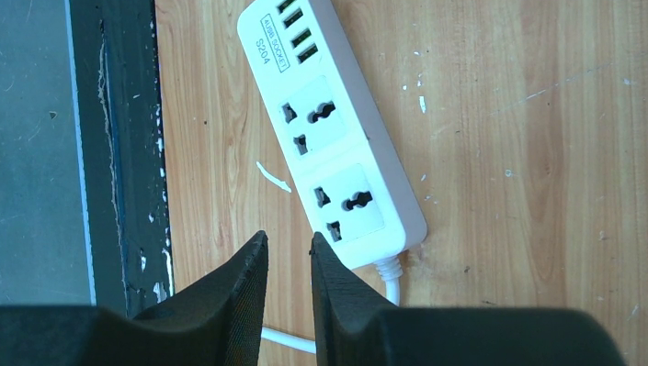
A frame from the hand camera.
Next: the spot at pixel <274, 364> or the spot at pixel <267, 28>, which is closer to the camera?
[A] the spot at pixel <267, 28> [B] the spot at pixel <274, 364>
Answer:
A
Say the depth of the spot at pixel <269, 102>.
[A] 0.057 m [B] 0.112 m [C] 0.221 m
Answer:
C
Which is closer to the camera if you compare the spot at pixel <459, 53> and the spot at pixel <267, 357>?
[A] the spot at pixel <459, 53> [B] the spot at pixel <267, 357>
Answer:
A
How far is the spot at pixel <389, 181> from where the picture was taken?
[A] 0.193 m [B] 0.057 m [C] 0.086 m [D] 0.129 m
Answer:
A
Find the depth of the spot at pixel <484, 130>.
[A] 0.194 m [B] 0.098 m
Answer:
A
